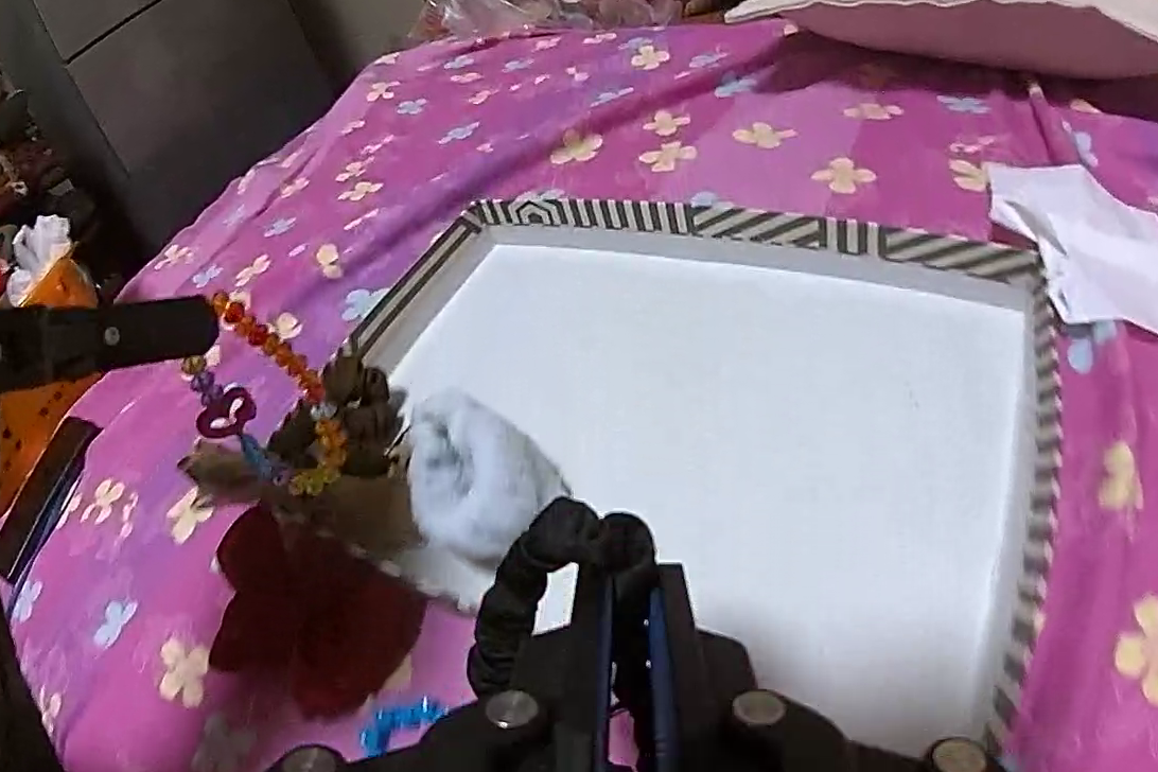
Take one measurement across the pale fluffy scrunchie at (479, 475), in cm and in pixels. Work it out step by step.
Actual size ≈ 5.4 cm
Edges: (417, 523), (513, 426)
Size in the image = √((513 − 417)² + (523 − 426)²) = 136 px
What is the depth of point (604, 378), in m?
0.312
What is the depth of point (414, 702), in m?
0.228
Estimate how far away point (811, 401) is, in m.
0.273
